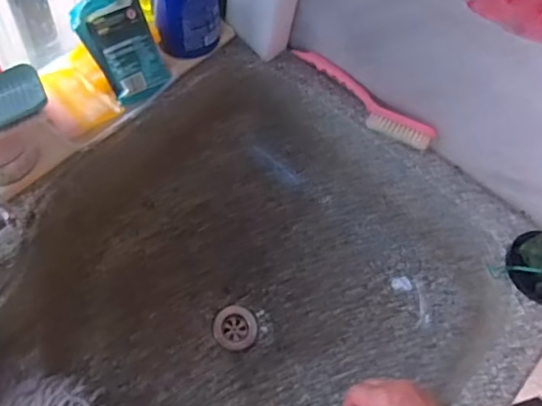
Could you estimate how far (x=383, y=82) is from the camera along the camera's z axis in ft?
2.289

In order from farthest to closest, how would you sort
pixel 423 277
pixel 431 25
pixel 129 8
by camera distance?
pixel 423 277 > pixel 129 8 > pixel 431 25

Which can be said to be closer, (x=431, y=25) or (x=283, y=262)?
(x=431, y=25)

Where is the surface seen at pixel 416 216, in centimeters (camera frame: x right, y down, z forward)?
(19.3, 1.6, 77.0)

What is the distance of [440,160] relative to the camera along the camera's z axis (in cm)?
71.5

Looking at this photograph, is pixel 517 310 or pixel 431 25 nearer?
pixel 431 25

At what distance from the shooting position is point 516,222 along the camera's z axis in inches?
26.77

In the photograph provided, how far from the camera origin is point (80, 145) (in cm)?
62.6

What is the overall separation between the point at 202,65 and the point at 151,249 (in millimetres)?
279

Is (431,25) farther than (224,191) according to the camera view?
No

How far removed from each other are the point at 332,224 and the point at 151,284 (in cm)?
29.0

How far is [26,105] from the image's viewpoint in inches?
22.20

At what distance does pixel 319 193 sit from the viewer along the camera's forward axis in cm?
87.3

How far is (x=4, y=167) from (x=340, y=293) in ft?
1.634

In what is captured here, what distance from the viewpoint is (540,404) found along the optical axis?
1.395m

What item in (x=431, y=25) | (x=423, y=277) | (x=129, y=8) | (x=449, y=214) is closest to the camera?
(x=431, y=25)

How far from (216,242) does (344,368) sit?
0.833 ft

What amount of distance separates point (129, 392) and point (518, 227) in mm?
522

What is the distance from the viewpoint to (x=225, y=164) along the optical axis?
87.8cm

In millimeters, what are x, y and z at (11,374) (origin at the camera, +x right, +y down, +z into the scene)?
(-296, 193, 622)

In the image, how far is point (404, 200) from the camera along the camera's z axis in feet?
2.510

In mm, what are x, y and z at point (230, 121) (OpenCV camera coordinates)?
(-66, -131, 872)

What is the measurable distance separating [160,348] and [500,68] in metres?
0.551
